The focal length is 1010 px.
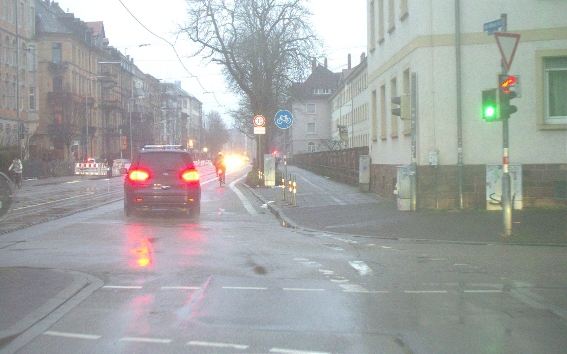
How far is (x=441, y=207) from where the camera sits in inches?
934

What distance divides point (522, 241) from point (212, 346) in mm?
11312

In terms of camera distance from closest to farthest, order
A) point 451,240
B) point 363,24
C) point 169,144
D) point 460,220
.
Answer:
point 451,240 < point 460,220 < point 169,144 < point 363,24

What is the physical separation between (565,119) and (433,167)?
317 centimetres

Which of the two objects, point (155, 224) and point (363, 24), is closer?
point (155, 224)

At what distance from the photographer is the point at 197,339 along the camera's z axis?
8705 millimetres

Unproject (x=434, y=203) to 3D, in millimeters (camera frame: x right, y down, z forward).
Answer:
(3603, 708, 23860)

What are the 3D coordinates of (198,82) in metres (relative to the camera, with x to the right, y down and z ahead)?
(-4.20, -4.57, 51.19)

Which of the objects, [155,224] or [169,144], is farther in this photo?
[169,144]

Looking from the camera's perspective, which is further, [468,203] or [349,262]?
[468,203]

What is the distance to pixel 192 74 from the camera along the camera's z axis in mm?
50955

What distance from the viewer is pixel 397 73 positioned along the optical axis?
97.8 ft

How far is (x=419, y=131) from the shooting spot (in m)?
25.1

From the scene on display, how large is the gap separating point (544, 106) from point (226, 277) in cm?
1242

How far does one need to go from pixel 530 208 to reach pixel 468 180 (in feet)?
5.10

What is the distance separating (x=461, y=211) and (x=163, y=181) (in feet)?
23.1

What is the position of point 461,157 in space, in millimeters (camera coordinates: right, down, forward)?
(4192, -373, 23627)

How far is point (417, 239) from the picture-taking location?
1965 cm

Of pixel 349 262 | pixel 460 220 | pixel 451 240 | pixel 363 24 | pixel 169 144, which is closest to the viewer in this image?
pixel 349 262

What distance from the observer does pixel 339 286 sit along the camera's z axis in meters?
12.2

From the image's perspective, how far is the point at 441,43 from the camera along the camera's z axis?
2368 cm

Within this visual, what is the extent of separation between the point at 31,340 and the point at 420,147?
16537mm

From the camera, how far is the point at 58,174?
249ft
